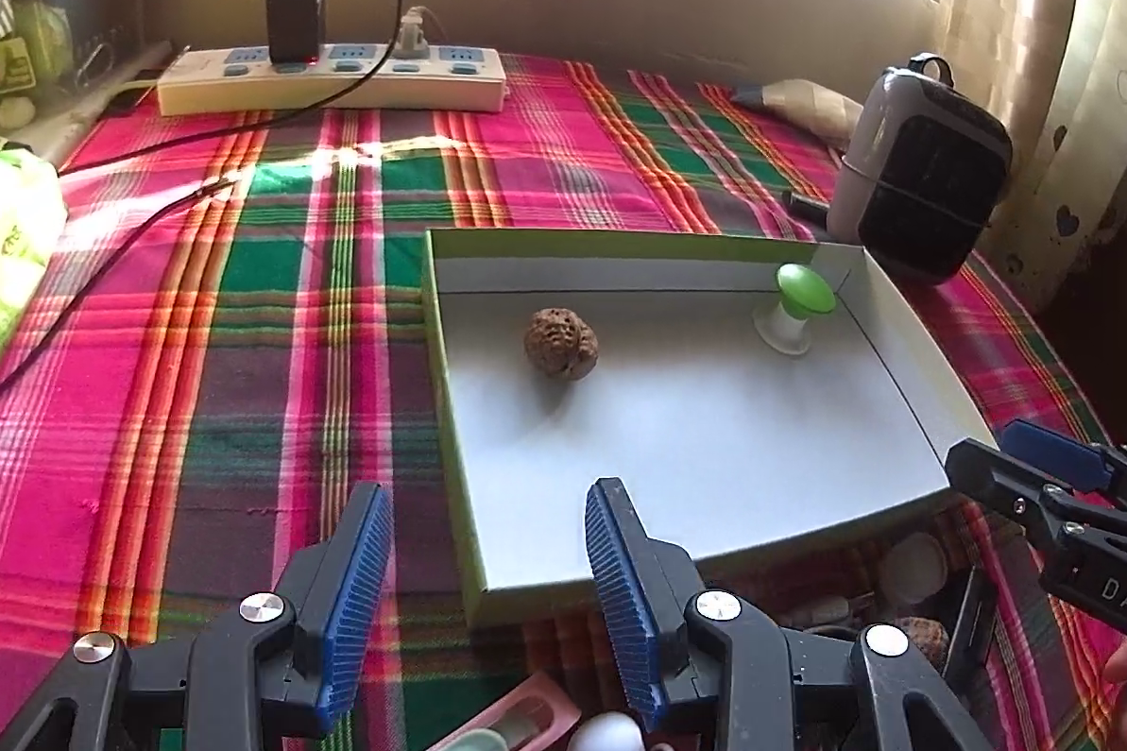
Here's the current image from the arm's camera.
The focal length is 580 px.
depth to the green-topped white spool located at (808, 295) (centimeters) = 23.9
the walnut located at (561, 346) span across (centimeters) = 2.9
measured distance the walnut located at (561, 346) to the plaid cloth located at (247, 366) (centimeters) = 12.1
